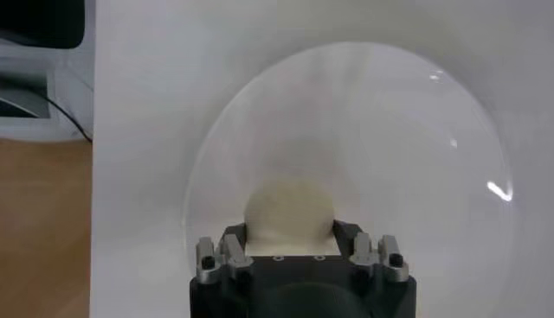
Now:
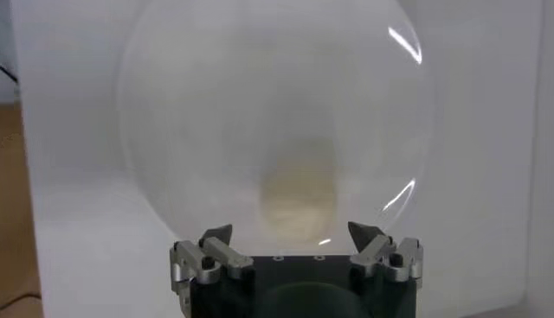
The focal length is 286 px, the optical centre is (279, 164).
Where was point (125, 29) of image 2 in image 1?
[195, 129]
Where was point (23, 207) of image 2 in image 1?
[67, 238]
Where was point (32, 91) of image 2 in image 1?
[104, 188]
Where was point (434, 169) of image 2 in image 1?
[508, 274]
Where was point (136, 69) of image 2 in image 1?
[204, 172]
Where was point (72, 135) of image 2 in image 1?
[135, 232]
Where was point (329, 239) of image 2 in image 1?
out of view
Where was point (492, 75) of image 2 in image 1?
out of view
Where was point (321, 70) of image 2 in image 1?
[388, 168]
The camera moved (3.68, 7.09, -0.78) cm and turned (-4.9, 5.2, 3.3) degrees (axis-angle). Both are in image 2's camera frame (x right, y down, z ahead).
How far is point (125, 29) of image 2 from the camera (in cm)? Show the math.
Same point in image 1: (195, 129)
Lens distortion: small
Without the rotation = (195, 129) rotated by (4.9, -5.2, -3.3) degrees = (162, 108)
Disparity in y = 108 − 29 = 79 px
Pixels from centre = 108 − 164 = -56 px
Depth = (focal length × move down − pixels from centre × move ahead) / disparity = (286 × 7.09 − (-56) × (-0.78)) / 79 = (2027.74 − 43.68) / 79 = 1984.06 / 79 = 25.1 cm
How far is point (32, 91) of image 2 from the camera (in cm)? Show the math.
Same point in image 1: (104, 188)
Lens distortion: small
Without the rotation = (104, 188) rotated by (4.9, -5.2, -3.3) degrees = (68, 176)
Disparity in y = 176 − 91 = 85 px
Pixels from centre = 176 − 164 = 12 px
Depth = (focal length × move down − pixels from centre × move ahead) / disparity = (286 × 7.09 − 12 × (-0.78)) / 85 = (2027.74 − (-9.36)) / 85 = 2037.1 / 85 = 24.0 cm
